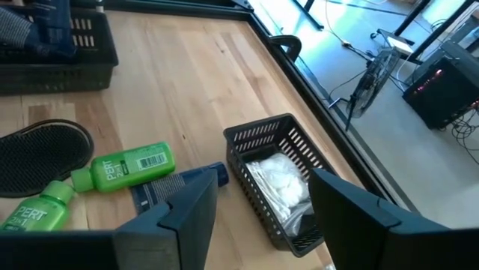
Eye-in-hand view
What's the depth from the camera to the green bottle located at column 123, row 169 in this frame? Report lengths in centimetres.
Roughly 24.6 cm.
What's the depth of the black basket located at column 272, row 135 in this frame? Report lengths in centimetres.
Roughly 34.4 cm.
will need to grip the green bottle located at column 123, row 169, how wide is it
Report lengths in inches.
Roughly 1.4 in.
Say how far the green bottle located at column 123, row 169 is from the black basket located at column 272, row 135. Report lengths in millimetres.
Roughly 192 mm.
